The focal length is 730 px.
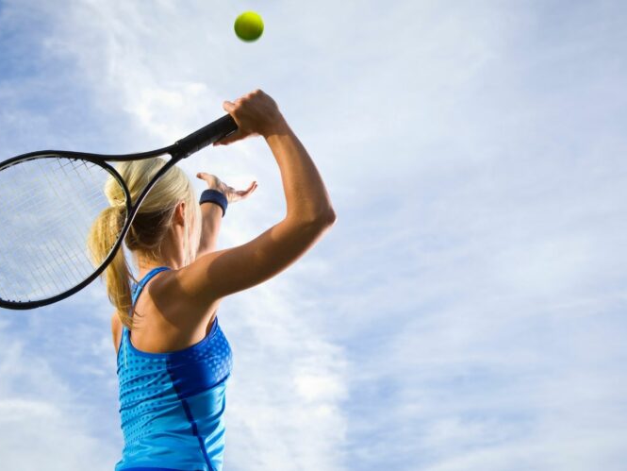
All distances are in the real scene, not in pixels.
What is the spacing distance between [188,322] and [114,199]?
0.99 m

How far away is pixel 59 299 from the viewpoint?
137 inches

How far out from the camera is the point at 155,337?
3406 mm

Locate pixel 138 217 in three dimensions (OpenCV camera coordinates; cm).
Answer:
(-91, -9, 379)

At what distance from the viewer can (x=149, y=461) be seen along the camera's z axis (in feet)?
10.3

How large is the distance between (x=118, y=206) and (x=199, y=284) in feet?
2.93

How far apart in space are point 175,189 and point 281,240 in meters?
0.93

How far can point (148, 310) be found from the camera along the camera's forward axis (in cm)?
345

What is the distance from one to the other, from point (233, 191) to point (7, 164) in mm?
2131

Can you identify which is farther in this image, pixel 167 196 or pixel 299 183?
pixel 167 196

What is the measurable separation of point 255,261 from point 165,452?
0.92m

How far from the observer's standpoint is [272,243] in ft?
10.1

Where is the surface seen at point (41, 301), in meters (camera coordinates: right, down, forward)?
(-1.30, 0.32, 3.49)

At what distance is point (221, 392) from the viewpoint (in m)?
3.43

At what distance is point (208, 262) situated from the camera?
320 centimetres

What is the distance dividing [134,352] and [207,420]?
1.62 ft

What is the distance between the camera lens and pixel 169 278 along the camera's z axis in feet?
11.0

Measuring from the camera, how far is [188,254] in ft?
12.9

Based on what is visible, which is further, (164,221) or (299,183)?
(164,221)

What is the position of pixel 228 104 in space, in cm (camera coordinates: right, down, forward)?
(-41, -64, 357)
